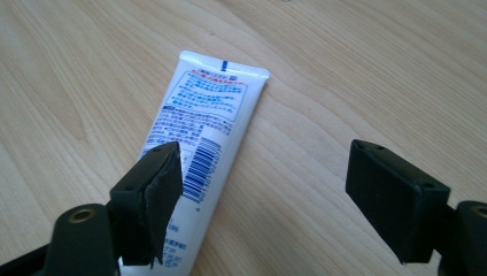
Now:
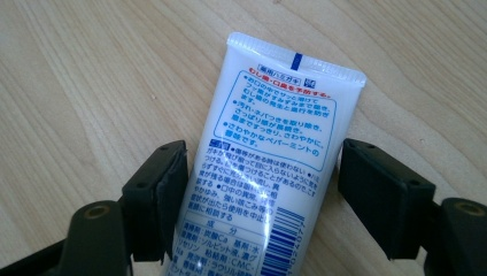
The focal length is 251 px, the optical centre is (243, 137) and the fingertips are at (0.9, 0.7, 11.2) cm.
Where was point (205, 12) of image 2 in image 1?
[164, 42]
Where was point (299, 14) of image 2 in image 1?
[226, 40]
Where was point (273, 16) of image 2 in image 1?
[210, 42]
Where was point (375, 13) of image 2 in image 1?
[275, 37]
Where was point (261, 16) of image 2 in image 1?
[201, 43]
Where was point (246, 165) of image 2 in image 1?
[184, 117]
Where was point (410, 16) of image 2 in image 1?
[297, 38]
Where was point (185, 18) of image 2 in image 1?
[152, 47]
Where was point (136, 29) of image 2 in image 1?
[118, 54]
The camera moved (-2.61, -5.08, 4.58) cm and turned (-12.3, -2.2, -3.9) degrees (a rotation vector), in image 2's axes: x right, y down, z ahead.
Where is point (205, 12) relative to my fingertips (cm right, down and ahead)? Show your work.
In image 1: (164, 42)
Lens distortion: small
With the camera's turn undone = (164, 42) rotated by (12.3, 2.2, 3.9) degrees = (175, -30)
Shift in y = -30 − 12 = -42 px
Pixels from centre = -30 − 137 = -167 px
Depth = (focal length × move down − pixels from centre × move ahead) ÷ shift = (251 × (-5.08) − (-167) × 4.58) ÷ (-42) = (-1275.08 − (-764.86)) ÷ (-42) = -510.22 ÷ (-42) = 12.1 cm
Right of the camera = (x − centre x) × depth ÷ focal length = (205 − 243) × 12.1 ÷ 251 = -1.8 cm
Down from the camera = (y − centre y) × depth ÷ focal length = (12 − 137) × 12.1 ÷ 251 = -6.0 cm
Offset = (right, down, depth) − fingertips = (-1.8, -6.0, 12.1) − (0.9, 0.7, 11.2) = (-2.7, -6.7, 0.9) cm
Between the fingers? no
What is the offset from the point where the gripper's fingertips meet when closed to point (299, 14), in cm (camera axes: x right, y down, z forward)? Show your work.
In image 1: (226, 40)
Lens distortion: small
With the camera's turn undone = (226, 40) rotated by (12.3, 2.2, 3.9) degrees = (244, -29)
Shift in x = 244 − 299 = -55 px
Pixels from centre = 244 − 243 = 1 px
Depth = (focal length × move right − pixels from centre × move ahead) ÷ shift = (251 × (-2.61) − 1 × 4.58) ÷ (-55) = (-655.11 − 4.58) ÷ (-55) = -659.69 ÷ (-55) = 12.0 cm
Right of the camera = (x − centre x) × depth ÷ focal length = (299 − 243) × 12.0 ÷ 251 = 2.7 cm
Down from the camera = (y − centre y) × depth ÷ focal length = (14 − 137) × 12.0 ÷ 251 = -5.9 cm
Offset = (right, down, depth) − fingertips = (2.7, -5.9, 12.0) − (0.9, 0.7, 11.2) = (1.8, -6.6, 0.8) cm
Between the fingers? no
